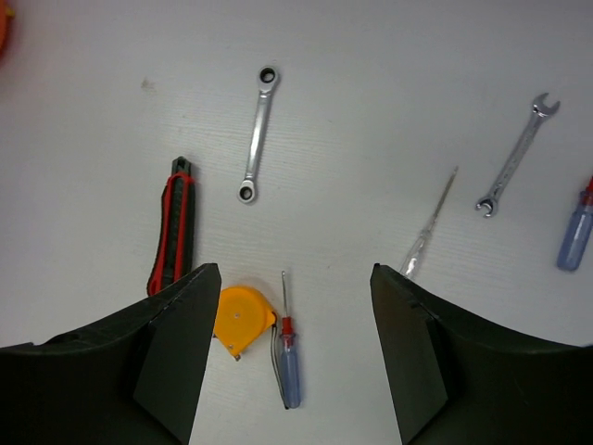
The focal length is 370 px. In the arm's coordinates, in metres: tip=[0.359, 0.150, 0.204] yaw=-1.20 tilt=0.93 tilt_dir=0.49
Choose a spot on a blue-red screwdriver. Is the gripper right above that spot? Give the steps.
Blue-red screwdriver: pixel (289, 357)
Going straight down, the gripper lands at: (330, 256)
Error right in the image ≈ -0.039 m
Error up in the image ≈ -0.093 m
Image right, in the arm's axes = (cos(yaw), sin(yaw)) = (cos(-1.20), sin(-1.20)) = (0.362, -0.932)
Image up, in the arm's axes = (-sin(yaw), cos(yaw)) = (0.932, 0.362)
Move = error right × image right + error up × image up = -0.039 × (0.362, -0.932) + (-0.093) × (0.932, 0.362) = (-0.101, 0.003) m
New position = tip + move = (0.359, 0.150) + (-0.101, 0.003) = (0.258, 0.153) m
Distance to move = √((-0.101)² + 0.003²) = 0.101 m
Lined up (within 0.02 m)? 0.101 ≥ 0.02, so no
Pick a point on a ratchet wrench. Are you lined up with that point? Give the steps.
Ratchet wrench: pixel (257, 133)
Going straight down, the gripper lands at: (330, 256)
Error right in the image ≈ -0.072 m
Error up in the image ≈ 0.122 m
Image right, in the arm's axes = (cos(yaw), sin(yaw)) = (cos(-1.20), sin(-1.20)) = (0.362, -0.932)
Image up, in the arm's axes = (-sin(yaw), cos(yaw)) = (0.932, 0.362)
Move = error right × image right + error up × image up = -0.072 × (0.362, -0.932) + 0.122 × (0.932, 0.362) = (0.088, 0.111) m
New position = tip + move = (0.359, 0.150) + (0.088, 0.111) = (0.447, 0.261) m
Distance to move = √(0.088² + 0.111²) = 0.142 m
Lined up (within 0.02 m)? 0.142 ≥ 0.02, so no
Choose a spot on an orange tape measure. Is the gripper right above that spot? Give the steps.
Orange tape measure: pixel (243, 318)
Going straight down, the gripper lands at: (330, 256)
Error right in the image ≈ -0.081 m
Error up in the image ≈ -0.056 m
Image right, in the arm's axes = (cos(yaw), sin(yaw)) = (cos(-1.20), sin(-1.20)) = (0.362, -0.932)
Image up, in the arm's axes = (-sin(yaw), cos(yaw)) = (0.932, 0.362)
Move = error right × image right + error up × image up = -0.081 × (0.362, -0.932) + (-0.056) × (0.932, 0.362) = (-0.082, 0.055) m
New position = tip + move = (0.359, 0.150) + (-0.082, 0.055) = (0.277, 0.205) m
Distance to move = √((-0.082)² + 0.055²) = 0.099 m
Lined up (within 0.02 m)? 0.099 ≥ 0.02, so no
